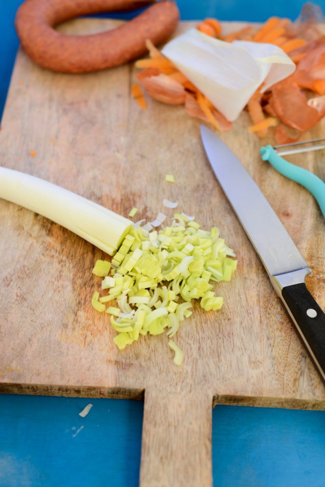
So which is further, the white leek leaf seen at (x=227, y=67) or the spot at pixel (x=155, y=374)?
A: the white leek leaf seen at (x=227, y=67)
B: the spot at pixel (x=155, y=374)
A
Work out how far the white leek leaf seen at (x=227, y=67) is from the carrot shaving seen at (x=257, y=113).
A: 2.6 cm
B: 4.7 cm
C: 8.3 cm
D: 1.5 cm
B
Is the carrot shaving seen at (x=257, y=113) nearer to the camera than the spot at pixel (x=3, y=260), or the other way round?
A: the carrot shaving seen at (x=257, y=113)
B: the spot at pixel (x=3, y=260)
B
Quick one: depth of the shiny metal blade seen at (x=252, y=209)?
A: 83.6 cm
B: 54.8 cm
B
